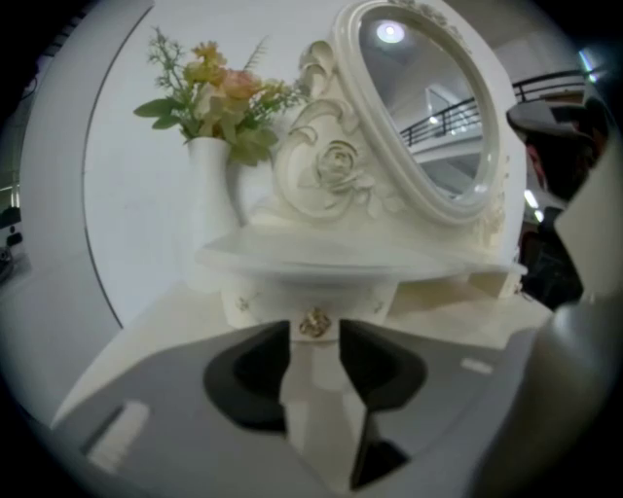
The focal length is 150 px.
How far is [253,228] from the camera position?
0.636 ft

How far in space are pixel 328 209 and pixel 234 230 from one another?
0.13 meters

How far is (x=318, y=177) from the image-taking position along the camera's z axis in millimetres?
186

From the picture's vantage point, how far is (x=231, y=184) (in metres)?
0.20

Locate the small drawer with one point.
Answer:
[282, 304]

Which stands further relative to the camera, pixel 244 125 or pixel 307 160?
pixel 307 160

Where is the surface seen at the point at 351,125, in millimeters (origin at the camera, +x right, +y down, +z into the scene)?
(55, -175, 169)

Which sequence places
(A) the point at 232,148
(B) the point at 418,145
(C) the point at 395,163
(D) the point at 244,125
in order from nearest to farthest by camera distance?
(D) the point at 244,125, (A) the point at 232,148, (C) the point at 395,163, (B) the point at 418,145

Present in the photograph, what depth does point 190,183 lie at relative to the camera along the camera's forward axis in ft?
0.46

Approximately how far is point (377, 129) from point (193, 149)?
242 mm

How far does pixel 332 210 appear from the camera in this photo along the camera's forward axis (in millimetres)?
205

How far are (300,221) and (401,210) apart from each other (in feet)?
0.54

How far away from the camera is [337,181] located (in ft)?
0.61

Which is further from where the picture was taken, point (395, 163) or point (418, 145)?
point (418, 145)

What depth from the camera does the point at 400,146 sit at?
0.17 m

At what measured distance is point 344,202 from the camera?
0.665ft

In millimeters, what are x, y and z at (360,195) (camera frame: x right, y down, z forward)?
(70, -77, 202)

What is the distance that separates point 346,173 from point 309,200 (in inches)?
2.44

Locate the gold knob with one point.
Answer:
(313,324)
